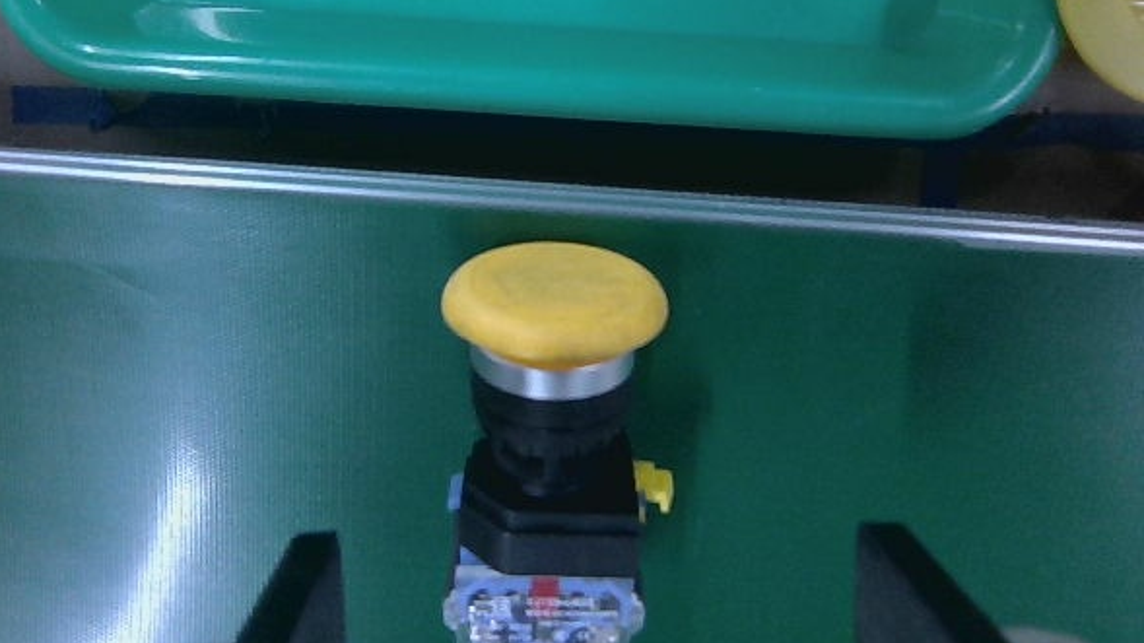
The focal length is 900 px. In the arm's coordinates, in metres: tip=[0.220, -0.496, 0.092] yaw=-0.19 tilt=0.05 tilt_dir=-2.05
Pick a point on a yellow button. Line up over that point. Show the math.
Yellow button: pixel (546, 304)
Going straight down, the gripper lands at: (592, 552)
Offset right in the image ~ -0.007 m
Offset up in the image ~ 0.046 m
Image right, in the arm's axes = (cos(yaw), sin(yaw)) = (cos(-0.19), sin(-0.19)) = (0.982, -0.189)
Image up, in the arm's axes = (-sin(yaw), cos(yaw)) = (0.189, 0.982)
Move = offset right * image right + offset up * image up = -0.007 * (0.982, -0.189) + 0.046 * (0.189, 0.982) = (0.002, 0.046) m
New position = tip + move = (0.220, -0.496) + (0.002, 0.046) = (0.222, -0.450) m
Length of the move = sqrt(0.002**2 + 0.046**2) = 0.046 m
Lined up already (within 0.02 m)? 0.046 >= 0.02, so no
